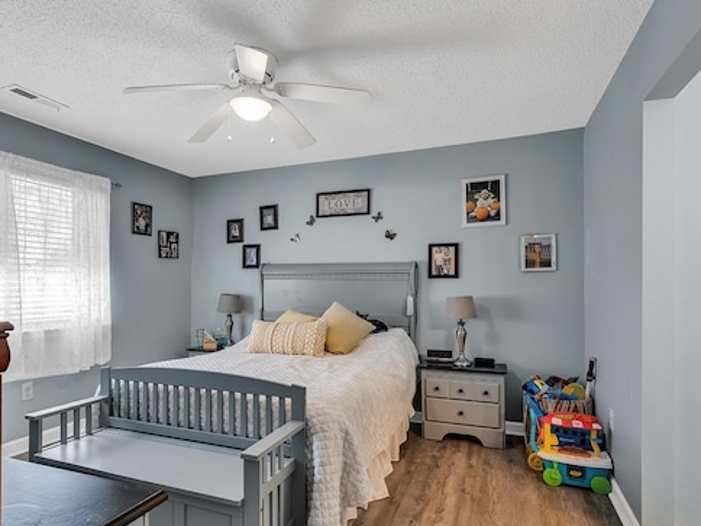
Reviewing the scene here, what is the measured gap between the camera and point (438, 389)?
3784 millimetres

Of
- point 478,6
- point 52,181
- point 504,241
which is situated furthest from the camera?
point 504,241

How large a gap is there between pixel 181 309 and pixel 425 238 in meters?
2.79

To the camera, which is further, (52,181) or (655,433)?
(52,181)

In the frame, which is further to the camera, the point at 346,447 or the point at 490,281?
the point at 490,281

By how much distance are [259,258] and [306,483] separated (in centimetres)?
311

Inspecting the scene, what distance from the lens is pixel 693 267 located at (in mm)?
2315

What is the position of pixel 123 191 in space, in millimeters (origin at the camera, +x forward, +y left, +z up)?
(4184, 2202, 687)

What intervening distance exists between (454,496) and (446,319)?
65.8 inches

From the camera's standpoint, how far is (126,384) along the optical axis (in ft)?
8.28

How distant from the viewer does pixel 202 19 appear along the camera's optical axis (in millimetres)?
2091

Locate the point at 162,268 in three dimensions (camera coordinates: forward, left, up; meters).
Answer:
(4.69, 2.03, -0.06)

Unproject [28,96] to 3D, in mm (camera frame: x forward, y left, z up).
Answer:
(2800, 2136, 1103)

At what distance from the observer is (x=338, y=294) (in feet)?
14.7

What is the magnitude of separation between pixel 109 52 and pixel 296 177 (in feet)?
8.35

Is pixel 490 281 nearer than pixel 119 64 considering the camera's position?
No

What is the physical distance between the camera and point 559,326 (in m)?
3.92

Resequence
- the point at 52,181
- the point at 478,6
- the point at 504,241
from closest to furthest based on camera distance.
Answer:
the point at 478,6 < the point at 52,181 < the point at 504,241

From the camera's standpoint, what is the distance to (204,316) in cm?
508

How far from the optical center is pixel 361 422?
92.5 inches

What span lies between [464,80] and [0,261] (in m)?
3.40

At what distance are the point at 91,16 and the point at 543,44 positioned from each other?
228 cm

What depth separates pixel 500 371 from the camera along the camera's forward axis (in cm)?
369
